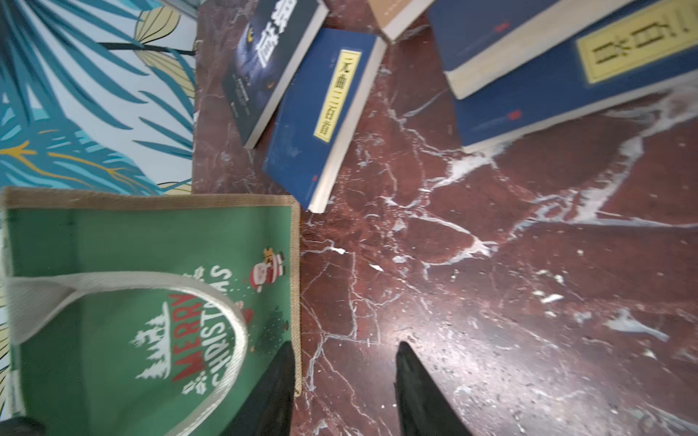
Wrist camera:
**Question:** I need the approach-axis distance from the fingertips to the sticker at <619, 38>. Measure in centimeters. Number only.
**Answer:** 11.7

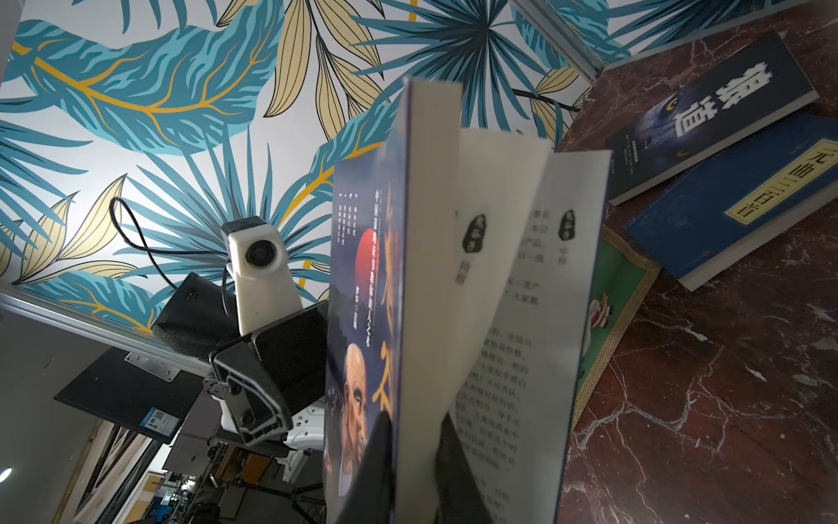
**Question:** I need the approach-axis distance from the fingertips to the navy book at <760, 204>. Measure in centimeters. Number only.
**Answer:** 24.0

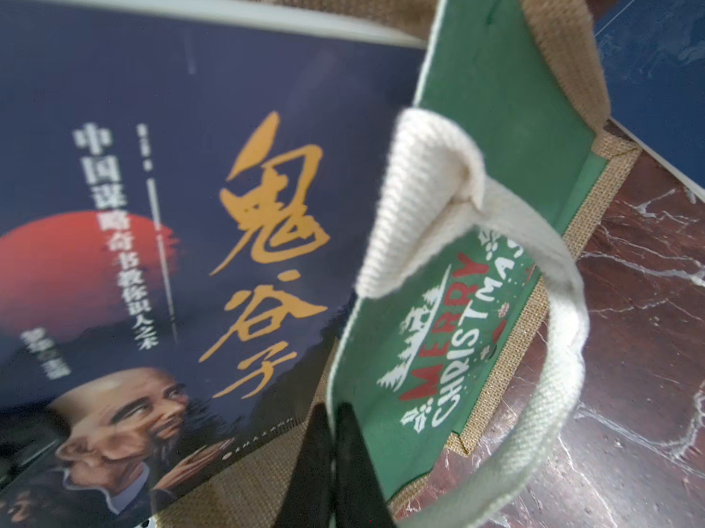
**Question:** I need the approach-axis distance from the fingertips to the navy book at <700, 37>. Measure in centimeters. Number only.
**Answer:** 16.0

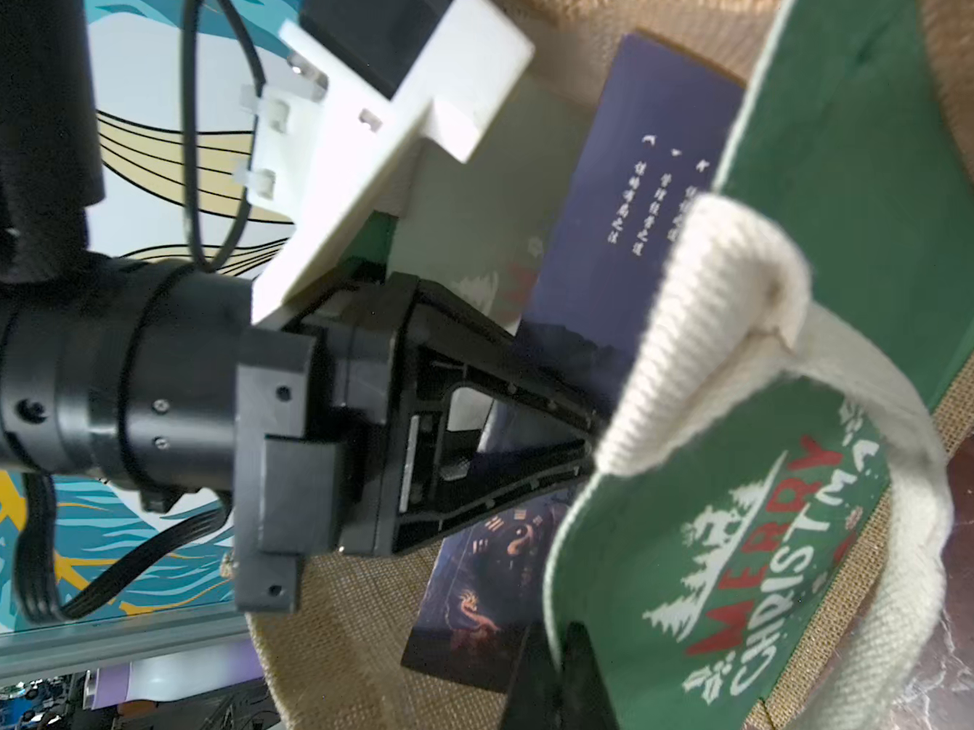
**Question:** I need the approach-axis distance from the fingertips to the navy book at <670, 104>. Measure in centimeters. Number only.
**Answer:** 7.2

